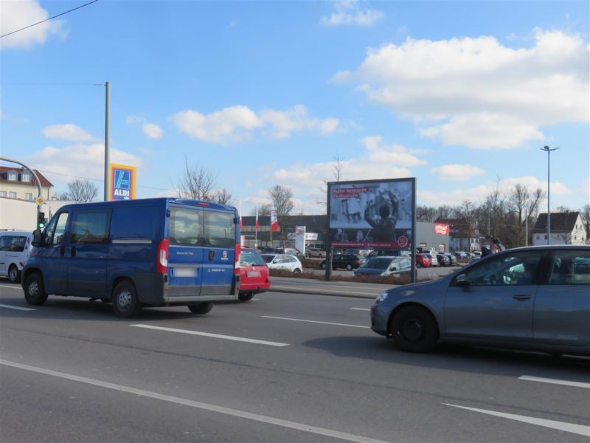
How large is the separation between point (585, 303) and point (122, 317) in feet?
27.9

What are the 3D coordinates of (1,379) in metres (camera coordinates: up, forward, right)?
(-1.80, 6.75, -3.36)

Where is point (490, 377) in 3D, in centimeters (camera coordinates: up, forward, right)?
(-189, 716, 238)

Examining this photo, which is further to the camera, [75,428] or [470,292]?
[470,292]

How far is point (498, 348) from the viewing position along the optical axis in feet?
28.9

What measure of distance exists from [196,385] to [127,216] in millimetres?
6039

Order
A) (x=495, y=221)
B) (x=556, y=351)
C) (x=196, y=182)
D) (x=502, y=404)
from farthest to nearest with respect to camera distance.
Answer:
(x=495, y=221) > (x=196, y=182) > (x=556, y=351) > (x=502, y=404)

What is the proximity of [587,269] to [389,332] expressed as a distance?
2846 millimetres

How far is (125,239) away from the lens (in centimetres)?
1180

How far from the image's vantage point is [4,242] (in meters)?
21.4

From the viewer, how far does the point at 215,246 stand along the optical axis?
12.2 m

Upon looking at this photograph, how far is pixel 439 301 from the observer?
8.38 meters

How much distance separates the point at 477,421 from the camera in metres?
5.40

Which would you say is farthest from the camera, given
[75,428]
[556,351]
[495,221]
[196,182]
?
[495,221]

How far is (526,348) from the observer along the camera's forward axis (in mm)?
7707

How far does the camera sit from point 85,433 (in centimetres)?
496

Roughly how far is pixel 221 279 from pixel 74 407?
21.9 feet

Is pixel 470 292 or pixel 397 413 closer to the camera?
pixel 397 413

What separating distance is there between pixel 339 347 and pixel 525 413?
369 cm

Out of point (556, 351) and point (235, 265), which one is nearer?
point (556, 351)

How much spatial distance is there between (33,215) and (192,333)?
46.6 meters

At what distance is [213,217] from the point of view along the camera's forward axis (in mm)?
12242

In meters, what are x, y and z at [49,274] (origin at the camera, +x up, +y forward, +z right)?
(-1.19, 13.33, -5.55)
